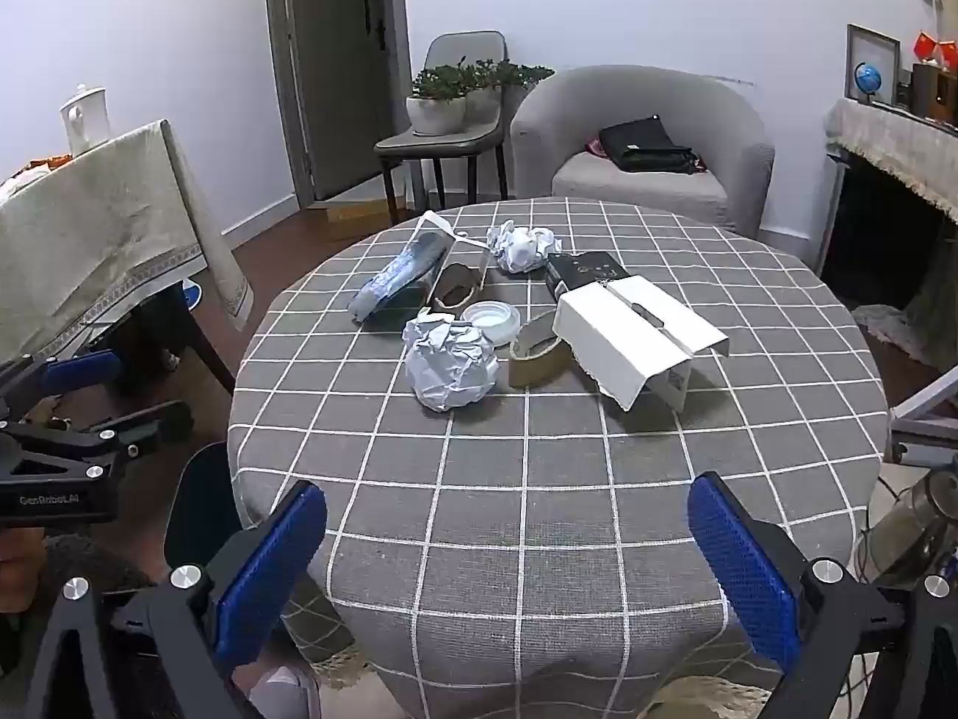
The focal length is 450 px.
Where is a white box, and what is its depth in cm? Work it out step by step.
Location: (610, 332)
Opposite edges: (571, 290), (688, 383)
Apparent size = √((688 − 571)² + (383 − 290)²) = 149 px
Physical size ≈ 8.1 cm
Depth = focal length × physical size / apparent size = 450 × 8.1 / 149 = 24.5 cm
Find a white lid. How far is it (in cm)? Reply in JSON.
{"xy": [496, 319], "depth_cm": 29.2}
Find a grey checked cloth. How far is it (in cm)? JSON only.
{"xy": [512, 564], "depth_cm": 17.0}
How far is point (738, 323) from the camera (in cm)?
30.0
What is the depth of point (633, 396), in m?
0.210
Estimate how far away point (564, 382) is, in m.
0.262
